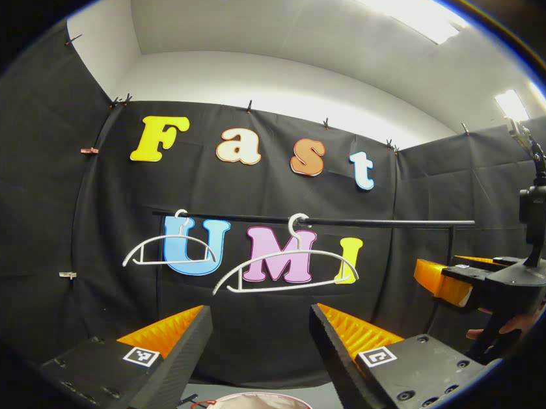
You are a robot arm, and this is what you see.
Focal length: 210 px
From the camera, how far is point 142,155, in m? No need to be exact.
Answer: 0.89 m
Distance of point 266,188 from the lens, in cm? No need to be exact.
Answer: 105 cm
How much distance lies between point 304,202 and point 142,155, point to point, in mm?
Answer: 890 mm
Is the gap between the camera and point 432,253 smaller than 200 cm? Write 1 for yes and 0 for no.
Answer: 1
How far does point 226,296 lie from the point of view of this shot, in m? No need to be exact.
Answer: 0.86 m
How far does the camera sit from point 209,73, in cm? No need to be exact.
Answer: 130 cm
